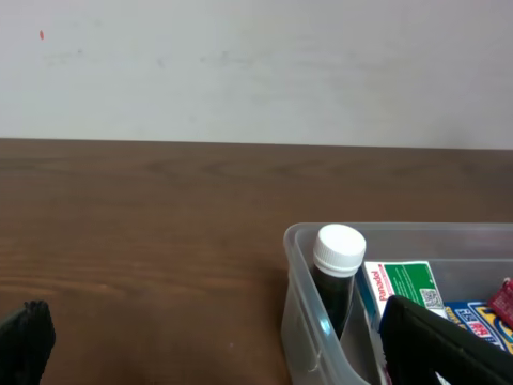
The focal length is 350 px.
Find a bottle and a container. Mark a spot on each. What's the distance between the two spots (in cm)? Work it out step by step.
Bottle: pixel (340, 241), depth: about 21.2 cm
Container: pixel (478, 252), depth: about 27.4 cm
Difference in the image plane: about 13.6 cm
Depth difference = 27.4 - 21.2 = 6.2 cm
Total distance = sqrt(difference in the image plane^2 + depth difference^2) = sqrt(13.6^2 + 6.2^2) = 14.9 cm
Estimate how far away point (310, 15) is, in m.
0.514
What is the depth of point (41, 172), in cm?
50.2
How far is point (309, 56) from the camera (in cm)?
54.5
